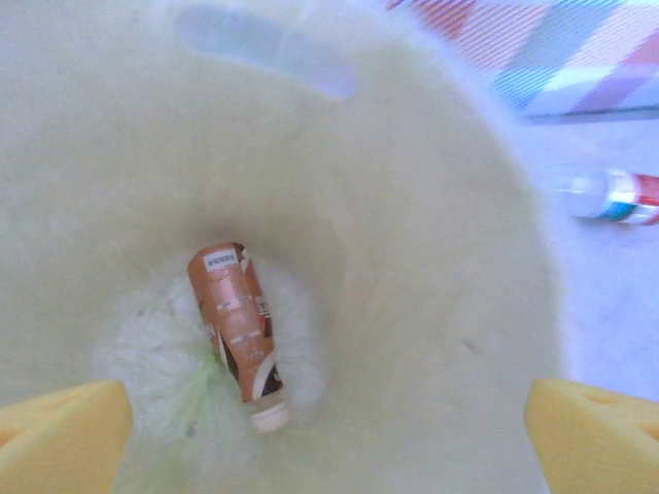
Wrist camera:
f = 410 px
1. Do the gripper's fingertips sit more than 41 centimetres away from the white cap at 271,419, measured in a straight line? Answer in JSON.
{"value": false}
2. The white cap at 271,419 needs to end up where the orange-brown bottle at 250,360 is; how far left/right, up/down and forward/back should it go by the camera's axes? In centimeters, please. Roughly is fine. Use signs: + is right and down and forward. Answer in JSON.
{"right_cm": -1, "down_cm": -6, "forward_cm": -2}
